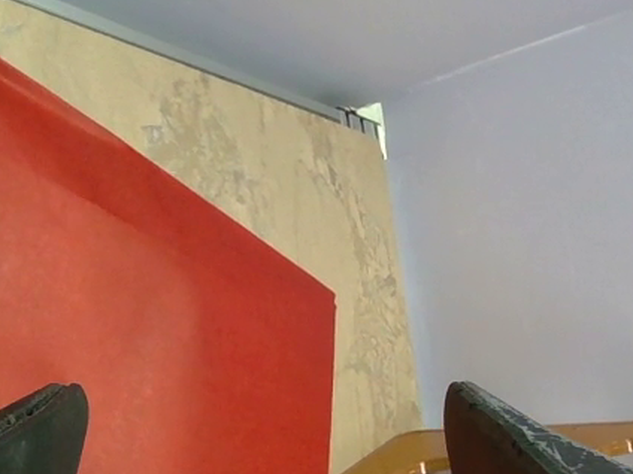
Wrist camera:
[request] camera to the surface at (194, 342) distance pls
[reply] 270 mm.
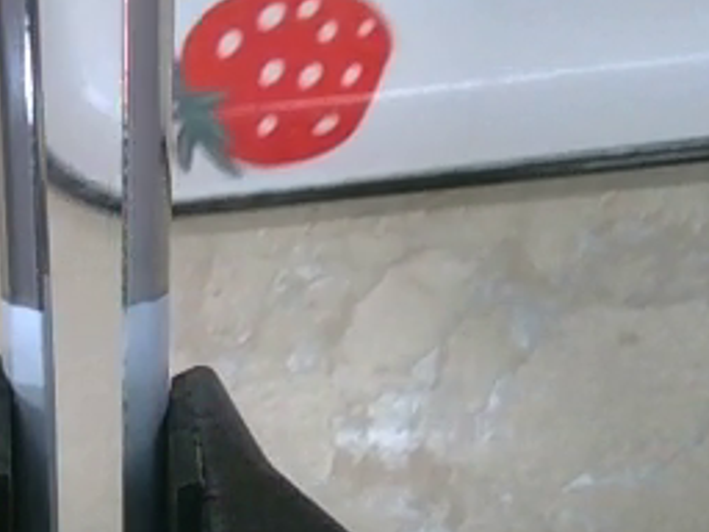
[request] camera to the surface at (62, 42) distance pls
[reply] 291 mm.
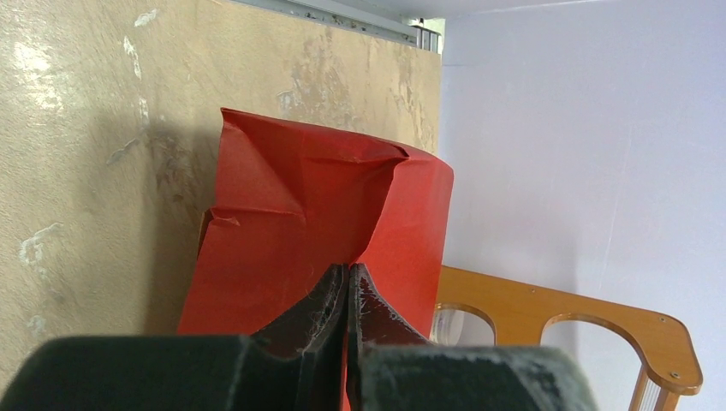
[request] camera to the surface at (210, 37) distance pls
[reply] 200 mm.
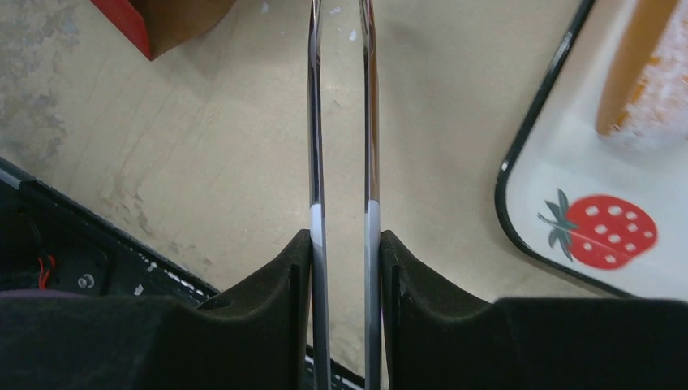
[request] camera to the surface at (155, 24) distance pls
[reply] 224 mm.
